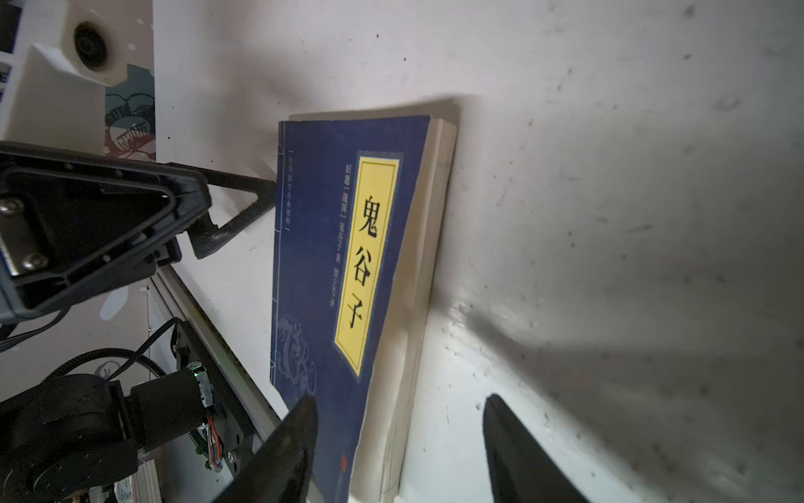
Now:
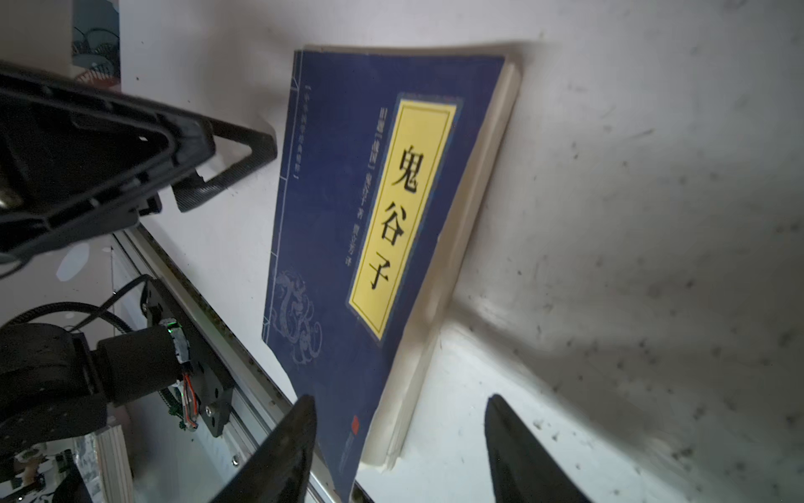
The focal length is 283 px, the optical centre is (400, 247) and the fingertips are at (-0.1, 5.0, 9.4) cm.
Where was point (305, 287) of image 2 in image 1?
[301, 329]
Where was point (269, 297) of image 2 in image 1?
[273, 341]
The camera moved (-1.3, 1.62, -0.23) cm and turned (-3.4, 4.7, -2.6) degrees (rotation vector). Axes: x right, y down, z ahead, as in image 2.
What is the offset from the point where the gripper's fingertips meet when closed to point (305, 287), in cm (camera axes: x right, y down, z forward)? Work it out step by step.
Match in image 1: (301, 329)
Lens distortion: small, but non-square pixels can throw off triangulation
Depth by eye: about 17.1 cm
Right of the camera = (x - centre x) * depth / focal length = (305 - 400) * 17.1 / 283 = -5.7 cm
Down from the camera = (y - centre y) * depth / focal length = (287 - 247) * 17.1 / 283 = 2.4 cm
From the fingertips = (right, down, depth) - fingertips = (-5.7, 2.4, 17.1) - (-0.1, 5.0, 9.4) = (-5.6, -2.6, 7.7) cm
Is that point where the fingertips would close? no
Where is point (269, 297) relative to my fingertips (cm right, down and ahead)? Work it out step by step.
Match in image 1: (273, 341)
Lens distortion: small, but non-square pixels can throw off triangulation
Depth by eye: about 20.4 cm
Right of the camera: about -9.5 cm
Down from the camera: about 3.4 cm
From the fingertips = (right, down, depth) - fingertips = (-9.5, 3.4, 20.4) - (-0.1, 5.0, 9.4) = (-9.4, -1.6, 11.0) cm
Is that point where the fingertips would close? no
